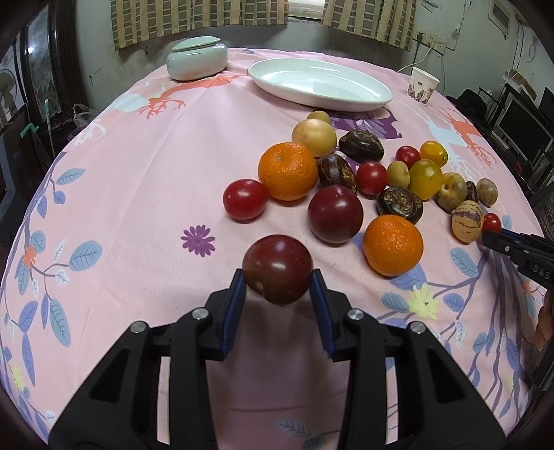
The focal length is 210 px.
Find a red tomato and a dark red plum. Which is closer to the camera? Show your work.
Red tomato: pixel (244, 199), depth ≈ 14.5 cm
Dark red plum: pixel (277, 269), depth ≈ 10.3 cm
Depths: 10.3 < 14.5
Closer to the camera: dark red plum
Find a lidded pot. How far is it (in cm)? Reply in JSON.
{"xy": [196, 58], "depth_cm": 31.0}
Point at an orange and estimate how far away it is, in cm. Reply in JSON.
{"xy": [393, 245], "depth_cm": 12.0}
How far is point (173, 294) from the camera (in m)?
0.120
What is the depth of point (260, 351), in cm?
10.5
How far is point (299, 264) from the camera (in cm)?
10.8
